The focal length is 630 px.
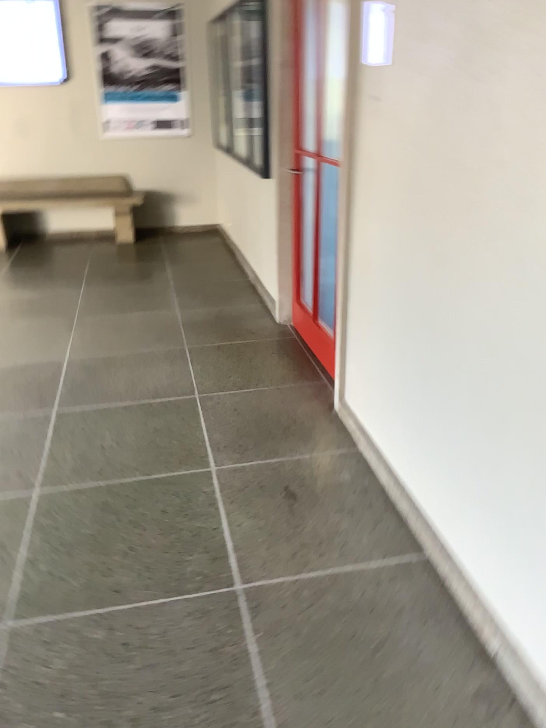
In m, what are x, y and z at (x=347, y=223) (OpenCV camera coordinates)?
(0.31, -0.59, 2.63)

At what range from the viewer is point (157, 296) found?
15.2 ft

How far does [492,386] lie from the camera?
165 cm

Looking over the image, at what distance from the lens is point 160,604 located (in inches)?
74.9

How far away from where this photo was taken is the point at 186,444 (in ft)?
9.05

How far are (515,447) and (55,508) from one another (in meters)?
1.64

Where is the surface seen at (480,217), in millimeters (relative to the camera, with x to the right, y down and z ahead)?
(543, -382, 1635)

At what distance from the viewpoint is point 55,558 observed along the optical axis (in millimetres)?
2100

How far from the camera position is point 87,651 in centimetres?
175

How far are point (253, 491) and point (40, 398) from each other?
1.35 metres

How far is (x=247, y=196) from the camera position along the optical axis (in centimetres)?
487

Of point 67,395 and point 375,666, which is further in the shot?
point 67,395

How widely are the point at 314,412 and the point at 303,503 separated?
2.35ft

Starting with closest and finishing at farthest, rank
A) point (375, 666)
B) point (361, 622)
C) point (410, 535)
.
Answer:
point (375, 666) → point (361, 622) → point (410, 535)

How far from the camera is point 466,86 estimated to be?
5.42 ft

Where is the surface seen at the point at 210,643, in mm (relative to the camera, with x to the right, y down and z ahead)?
(-177, 786, 1774)

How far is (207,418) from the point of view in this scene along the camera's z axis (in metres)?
2.97

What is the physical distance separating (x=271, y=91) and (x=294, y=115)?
0.38 meters

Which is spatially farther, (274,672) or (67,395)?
(67,395)

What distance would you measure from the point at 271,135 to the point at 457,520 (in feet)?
9.13

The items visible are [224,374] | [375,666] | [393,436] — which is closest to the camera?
[375,666]

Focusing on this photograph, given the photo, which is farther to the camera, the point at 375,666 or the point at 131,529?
the point at 131,529

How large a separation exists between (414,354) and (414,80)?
873mm
